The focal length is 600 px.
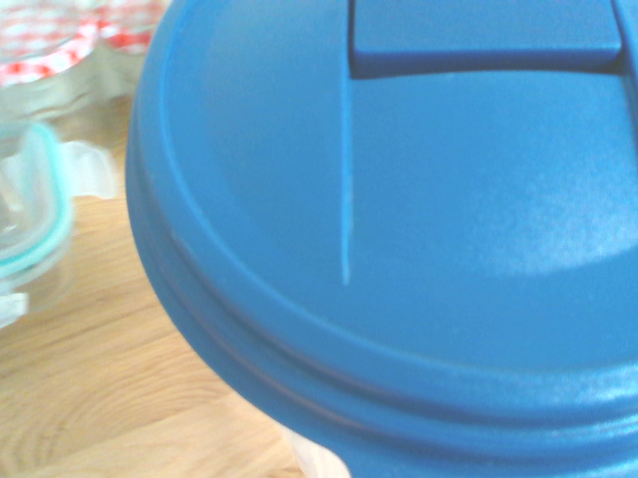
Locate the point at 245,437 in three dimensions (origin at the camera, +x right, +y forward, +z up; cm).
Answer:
(-4.0, 32.9, -11.1)

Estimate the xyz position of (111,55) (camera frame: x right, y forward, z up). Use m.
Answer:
(-0.157, 0.459, 0.134)

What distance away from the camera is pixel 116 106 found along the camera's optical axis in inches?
18.62

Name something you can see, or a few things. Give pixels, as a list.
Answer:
- lid (399,230)

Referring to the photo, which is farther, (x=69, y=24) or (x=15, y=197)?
(x=69, y=24)

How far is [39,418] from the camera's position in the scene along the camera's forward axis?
0.334 m

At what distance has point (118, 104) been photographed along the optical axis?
47.6 centimetres

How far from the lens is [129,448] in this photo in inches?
12.84

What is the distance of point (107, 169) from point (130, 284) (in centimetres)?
7.4

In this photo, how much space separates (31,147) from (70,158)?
0.021m

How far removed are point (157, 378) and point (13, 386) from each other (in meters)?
0.080

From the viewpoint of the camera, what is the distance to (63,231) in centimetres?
32.2

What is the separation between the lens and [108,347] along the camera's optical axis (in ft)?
1.185

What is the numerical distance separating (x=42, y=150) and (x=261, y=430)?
20.2 cm

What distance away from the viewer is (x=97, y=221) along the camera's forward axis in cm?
41.6

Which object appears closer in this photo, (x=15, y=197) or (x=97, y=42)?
(x=15, y=197)

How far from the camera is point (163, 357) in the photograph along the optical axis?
0.357 metres
